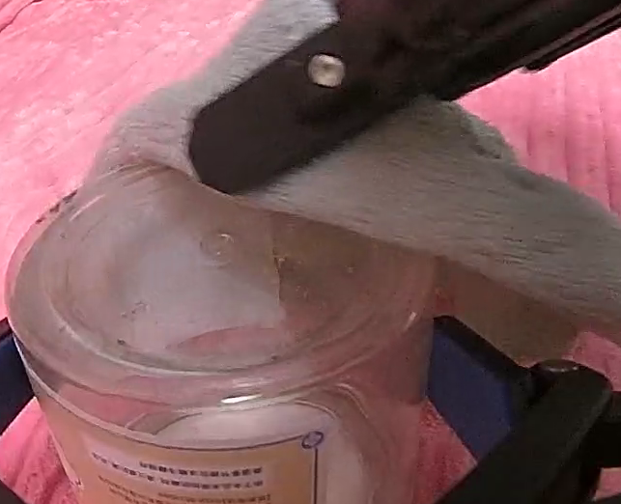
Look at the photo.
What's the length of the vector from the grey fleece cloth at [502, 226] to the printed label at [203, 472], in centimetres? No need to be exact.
6 cm
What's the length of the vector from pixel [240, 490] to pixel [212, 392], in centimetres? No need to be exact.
2 cm
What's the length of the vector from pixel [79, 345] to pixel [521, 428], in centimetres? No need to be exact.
7 cm
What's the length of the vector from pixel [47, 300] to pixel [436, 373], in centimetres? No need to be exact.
7 cm
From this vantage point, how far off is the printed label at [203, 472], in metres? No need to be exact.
0.11 m
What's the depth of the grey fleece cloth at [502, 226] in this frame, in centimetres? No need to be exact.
12 cm
